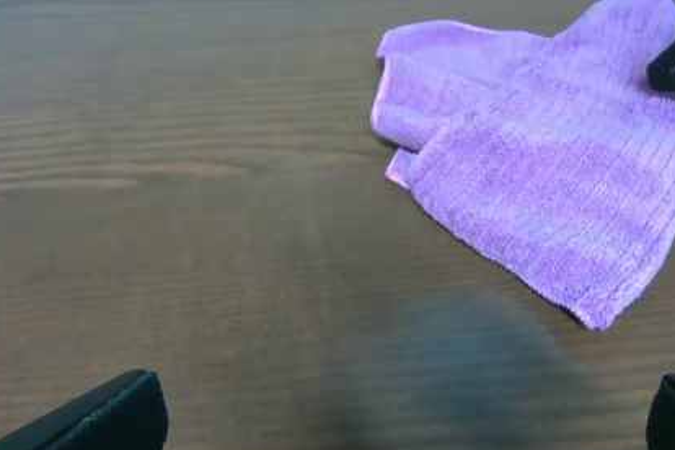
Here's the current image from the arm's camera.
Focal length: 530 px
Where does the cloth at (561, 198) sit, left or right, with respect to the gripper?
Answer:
The cloth at (561, 198)? right.
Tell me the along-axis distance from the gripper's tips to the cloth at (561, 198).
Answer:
Approx. 19.2 cm.
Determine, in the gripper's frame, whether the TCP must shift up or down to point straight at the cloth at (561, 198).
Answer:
You'd move down.
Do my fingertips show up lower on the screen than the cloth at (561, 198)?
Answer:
Yes.
